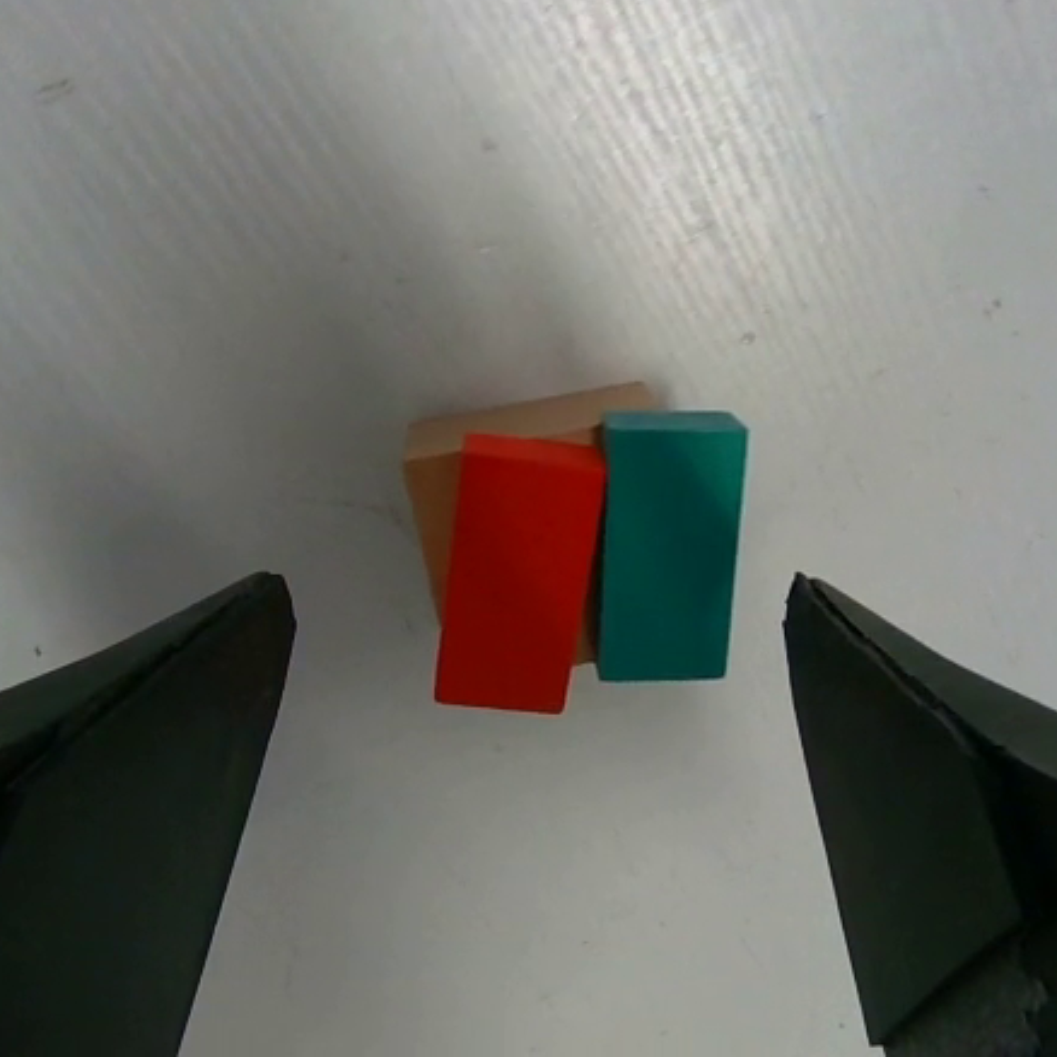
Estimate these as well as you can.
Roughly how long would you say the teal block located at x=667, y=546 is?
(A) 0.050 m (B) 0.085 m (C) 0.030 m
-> A
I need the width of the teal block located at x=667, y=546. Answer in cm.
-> 2.5 cm
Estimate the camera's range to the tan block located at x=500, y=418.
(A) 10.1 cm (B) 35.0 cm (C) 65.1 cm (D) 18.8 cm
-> D
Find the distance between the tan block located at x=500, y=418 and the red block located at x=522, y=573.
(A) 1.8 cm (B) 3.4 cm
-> B
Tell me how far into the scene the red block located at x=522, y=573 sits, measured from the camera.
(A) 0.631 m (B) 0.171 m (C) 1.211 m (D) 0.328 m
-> B
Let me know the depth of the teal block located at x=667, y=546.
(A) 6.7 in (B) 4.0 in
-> A
